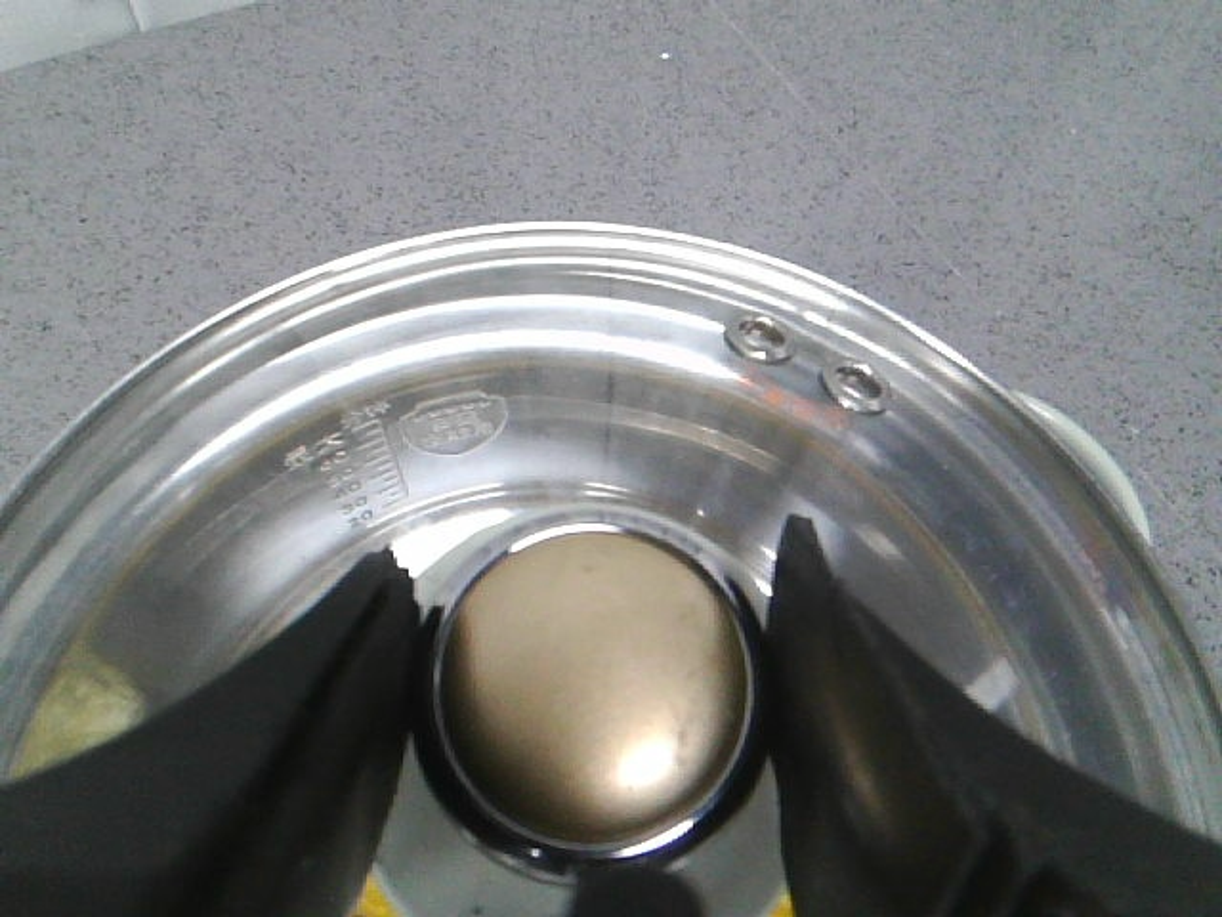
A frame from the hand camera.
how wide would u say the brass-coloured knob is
~0.035 m.
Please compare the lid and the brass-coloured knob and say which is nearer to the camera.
The brass-coloured knob.
